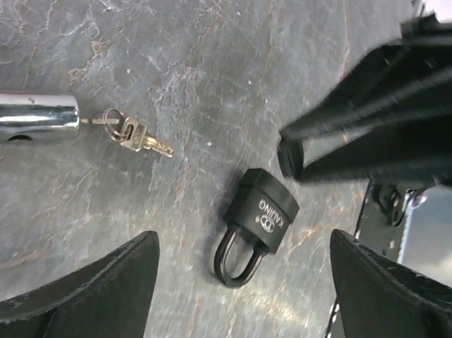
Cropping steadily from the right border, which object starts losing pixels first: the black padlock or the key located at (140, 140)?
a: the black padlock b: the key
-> a
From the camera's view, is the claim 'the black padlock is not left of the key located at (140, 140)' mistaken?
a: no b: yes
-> a
